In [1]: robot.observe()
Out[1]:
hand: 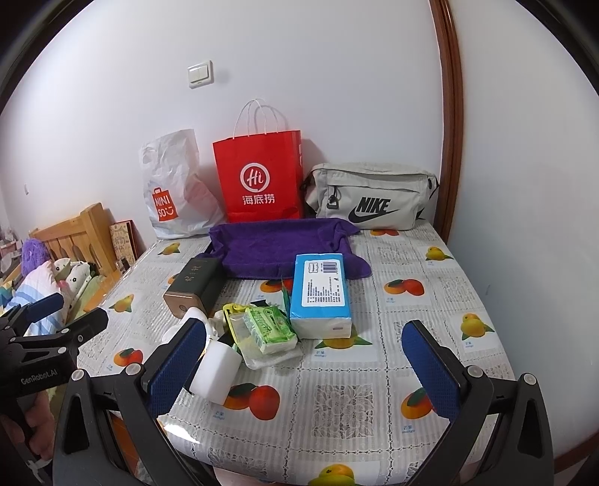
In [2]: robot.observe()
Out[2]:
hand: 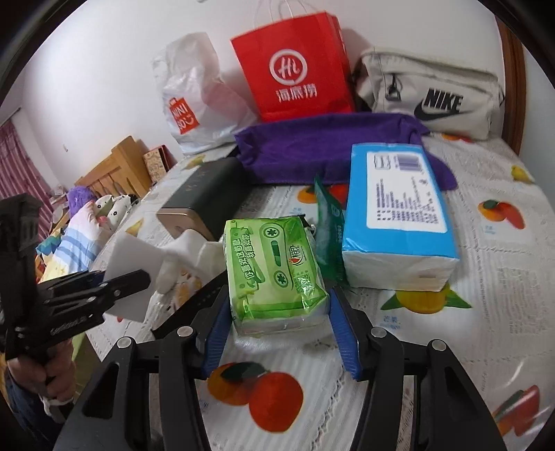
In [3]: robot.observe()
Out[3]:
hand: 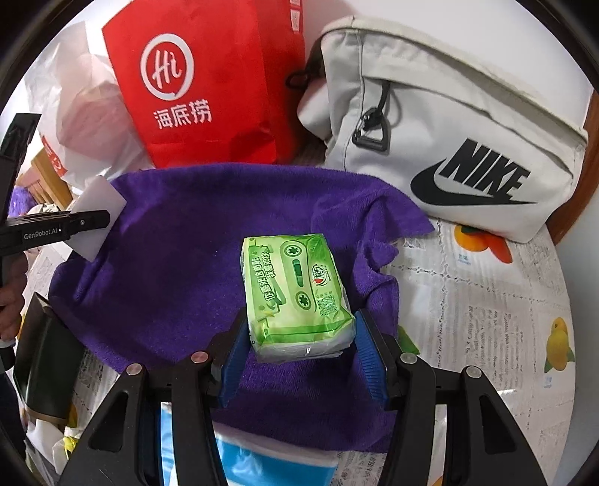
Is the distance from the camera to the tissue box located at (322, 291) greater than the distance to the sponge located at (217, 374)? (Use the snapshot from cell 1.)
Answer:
yes
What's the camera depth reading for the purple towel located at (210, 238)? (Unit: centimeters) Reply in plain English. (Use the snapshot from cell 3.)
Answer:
The estimated depth of the purple towel located at (210, 238) from the camera is 20.5 cm.
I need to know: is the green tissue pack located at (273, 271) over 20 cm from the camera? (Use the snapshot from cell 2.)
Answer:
no
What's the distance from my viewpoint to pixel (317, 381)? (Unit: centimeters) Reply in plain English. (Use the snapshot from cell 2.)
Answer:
The range from the camera to pixel (317, 381) is 13.3 cm.
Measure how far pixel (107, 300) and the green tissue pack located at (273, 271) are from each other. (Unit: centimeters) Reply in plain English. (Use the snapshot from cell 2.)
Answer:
As the crow flies, pixel (107, 300) to the green tissue pack located at (273, 271) is 13.8 cm.
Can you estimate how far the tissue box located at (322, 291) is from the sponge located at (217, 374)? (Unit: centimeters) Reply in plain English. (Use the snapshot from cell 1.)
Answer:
The distance separating the sponge located at (217, 374) and the tissue box located at (322, 291) is roughly 19.8 cm.
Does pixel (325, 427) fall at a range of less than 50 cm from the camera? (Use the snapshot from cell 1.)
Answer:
yes
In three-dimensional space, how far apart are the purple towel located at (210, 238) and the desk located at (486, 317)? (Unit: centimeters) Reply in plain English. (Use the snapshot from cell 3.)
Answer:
The straight-line distance between the purple towel located at (210, 238) and the desk located at (486, 317) is 26.5 cm.
